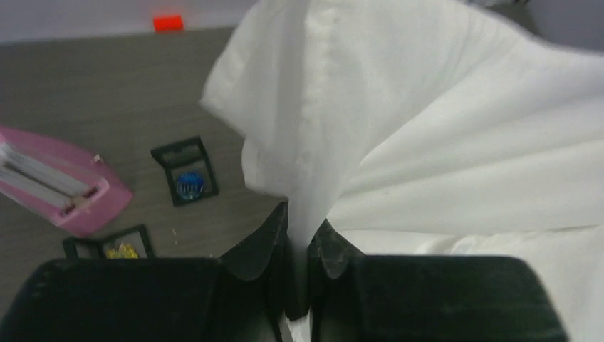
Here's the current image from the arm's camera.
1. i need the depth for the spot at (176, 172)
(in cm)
49.2 cm.
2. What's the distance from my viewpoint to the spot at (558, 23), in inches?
27.6 in.
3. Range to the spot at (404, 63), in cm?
19.6 cm.
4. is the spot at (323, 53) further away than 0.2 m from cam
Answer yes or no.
No.
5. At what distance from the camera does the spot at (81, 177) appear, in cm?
38.6 cm.
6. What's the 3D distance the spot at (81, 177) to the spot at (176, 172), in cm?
13.2 cm.
